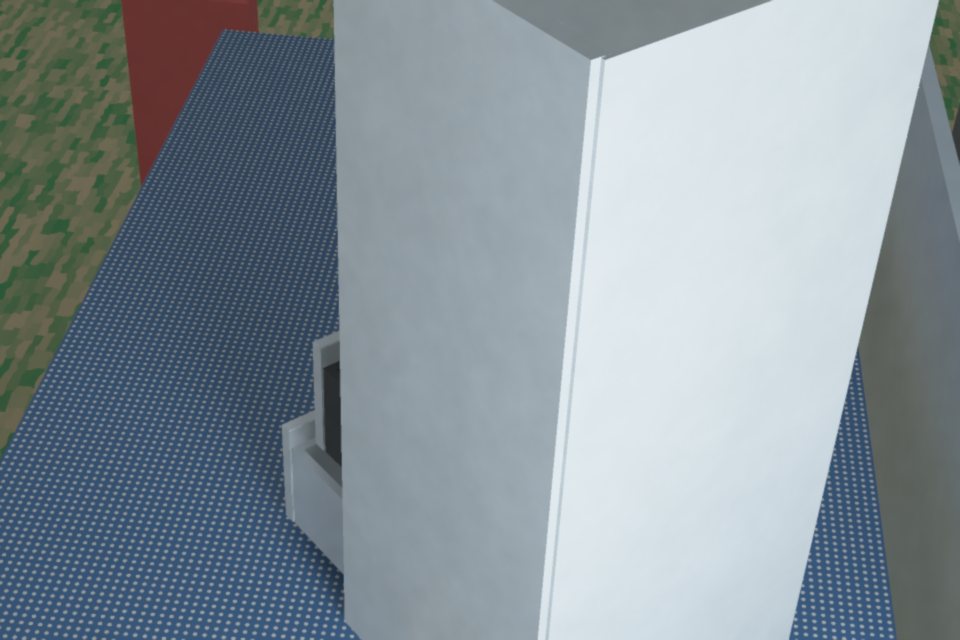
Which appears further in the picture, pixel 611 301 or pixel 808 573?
pixel 808 573

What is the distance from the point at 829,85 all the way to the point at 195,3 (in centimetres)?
179.3

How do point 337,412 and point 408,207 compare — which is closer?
point 408,207

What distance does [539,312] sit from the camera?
991mm

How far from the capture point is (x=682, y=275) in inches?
40.03

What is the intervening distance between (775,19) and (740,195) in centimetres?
12.2

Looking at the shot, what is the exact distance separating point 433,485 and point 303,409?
0.487 meters

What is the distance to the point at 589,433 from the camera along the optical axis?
1043 millimetres

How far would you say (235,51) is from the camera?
2.265 m

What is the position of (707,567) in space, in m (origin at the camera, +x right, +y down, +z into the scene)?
(0.179, 0.194, 1.248)

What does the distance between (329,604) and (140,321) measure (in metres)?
0.475

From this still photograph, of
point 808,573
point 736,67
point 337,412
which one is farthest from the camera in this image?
point 808,573

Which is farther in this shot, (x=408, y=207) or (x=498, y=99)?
(x=408, y=207)

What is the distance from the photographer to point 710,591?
50.12 inches

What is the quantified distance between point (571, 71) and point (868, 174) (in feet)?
1.021

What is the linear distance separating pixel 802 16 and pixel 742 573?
51.5cm

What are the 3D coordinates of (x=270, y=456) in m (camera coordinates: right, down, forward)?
(-0.210, 0.137, 1.595)

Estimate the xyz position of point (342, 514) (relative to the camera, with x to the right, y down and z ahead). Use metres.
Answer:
(-0.122, 0.172, 1.406)

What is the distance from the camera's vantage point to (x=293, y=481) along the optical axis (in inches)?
57.84

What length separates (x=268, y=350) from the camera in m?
1.729

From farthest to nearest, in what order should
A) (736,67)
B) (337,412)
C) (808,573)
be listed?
1. (808,573)
2. (337,412)
3. (736,67)

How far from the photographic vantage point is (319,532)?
146.3 cm

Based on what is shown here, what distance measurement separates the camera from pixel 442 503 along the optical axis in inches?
46.85
